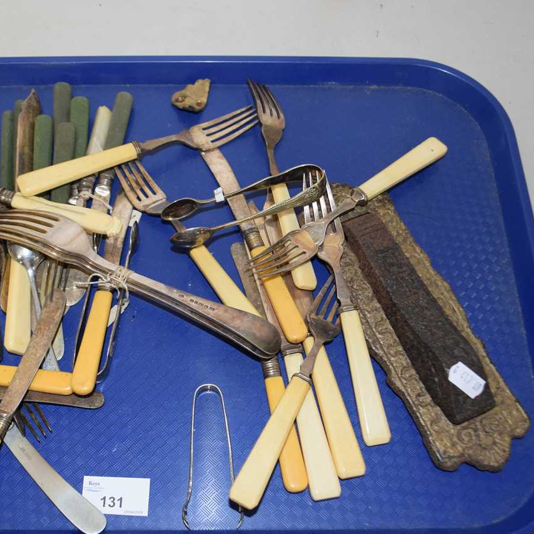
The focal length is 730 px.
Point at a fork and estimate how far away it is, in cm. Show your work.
Pixel: (352, 328)
Edges: (312, 173), (378, 442)
Apparent size = sqrt((378 - 312)^2 + (442 - 173)^2) = 277 px
True size ≈ 17.0 cm
Depth = focal length * true size / apparent size = 730 * 17.0 / 277 = 44.8 cm
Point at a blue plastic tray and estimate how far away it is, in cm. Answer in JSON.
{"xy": [187, 355], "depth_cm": 47.4}
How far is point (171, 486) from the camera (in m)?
0.44
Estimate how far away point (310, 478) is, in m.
0.42
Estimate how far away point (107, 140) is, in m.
0.52
